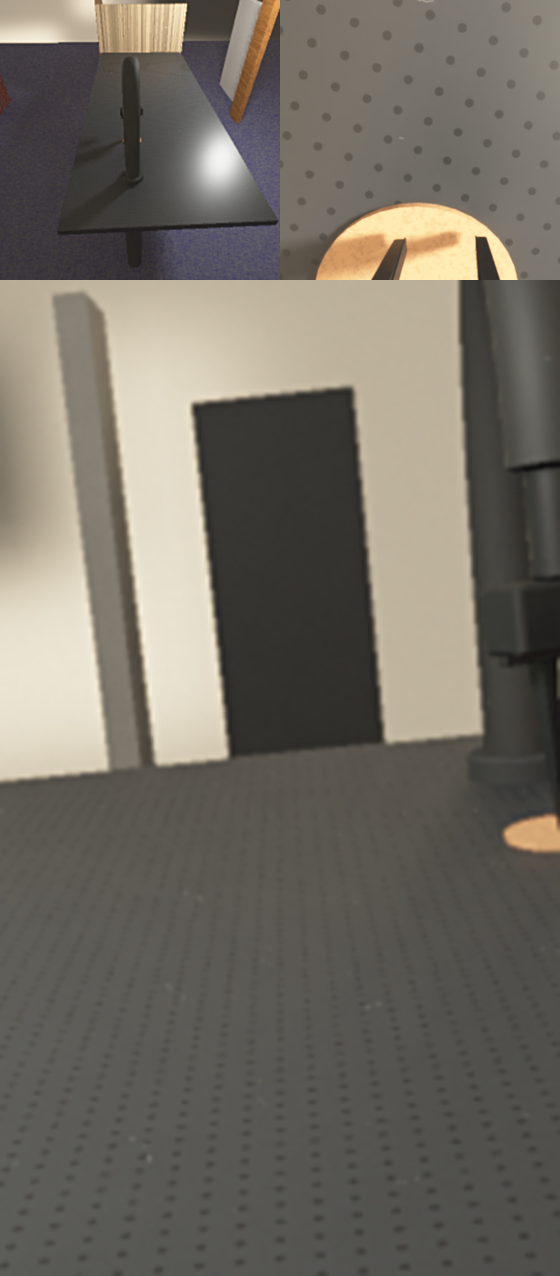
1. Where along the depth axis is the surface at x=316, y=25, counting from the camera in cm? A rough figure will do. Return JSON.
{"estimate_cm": 13}
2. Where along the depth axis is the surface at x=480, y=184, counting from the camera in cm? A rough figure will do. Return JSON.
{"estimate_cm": 14}
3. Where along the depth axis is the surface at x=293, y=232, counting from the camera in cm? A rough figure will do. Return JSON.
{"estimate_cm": 15}
